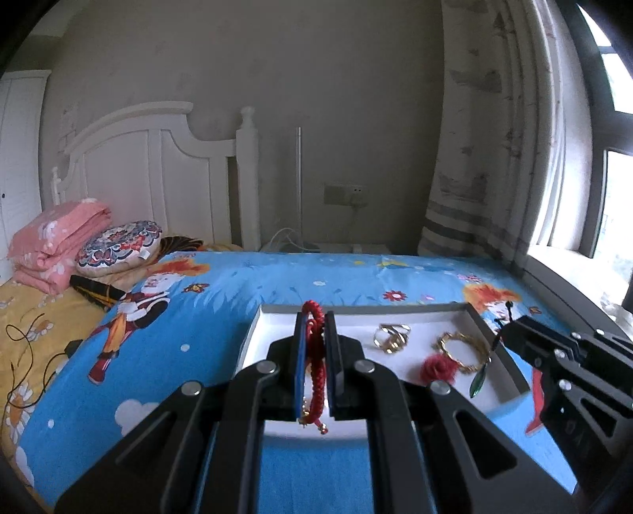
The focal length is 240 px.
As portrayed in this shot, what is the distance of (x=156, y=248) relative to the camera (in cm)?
70.4

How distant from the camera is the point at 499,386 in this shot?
18.9cm

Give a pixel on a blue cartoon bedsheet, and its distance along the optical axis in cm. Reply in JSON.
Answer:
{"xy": [198, 324], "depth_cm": 30.2}

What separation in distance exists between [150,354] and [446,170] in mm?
840

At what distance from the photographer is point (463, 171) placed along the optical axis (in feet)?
1.960

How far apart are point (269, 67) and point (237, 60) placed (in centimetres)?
15.0

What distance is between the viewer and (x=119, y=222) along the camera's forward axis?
3.117 ft

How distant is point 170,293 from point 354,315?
304 millimetres

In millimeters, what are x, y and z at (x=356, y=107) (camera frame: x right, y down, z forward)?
(160, -593, 806)

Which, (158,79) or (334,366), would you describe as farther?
(158,79)

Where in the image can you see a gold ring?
[392,338]

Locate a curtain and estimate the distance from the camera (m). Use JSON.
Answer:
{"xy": [483, 158], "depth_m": 0.558}

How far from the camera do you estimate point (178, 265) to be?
0.445 m

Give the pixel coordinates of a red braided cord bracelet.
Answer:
(317, 372)

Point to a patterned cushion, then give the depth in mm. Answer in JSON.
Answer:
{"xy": [119, 245], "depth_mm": 600}

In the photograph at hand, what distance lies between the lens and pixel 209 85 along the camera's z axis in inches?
29.61

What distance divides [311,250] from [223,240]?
39.6 cm

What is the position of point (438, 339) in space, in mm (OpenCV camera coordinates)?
(156, 100, 269)

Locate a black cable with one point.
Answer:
(31, 356)

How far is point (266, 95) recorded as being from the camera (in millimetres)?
785

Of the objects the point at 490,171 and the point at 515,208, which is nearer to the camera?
the point at 515,208

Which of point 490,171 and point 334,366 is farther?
point 490,171

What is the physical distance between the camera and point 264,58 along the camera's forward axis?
71.8 centimetres
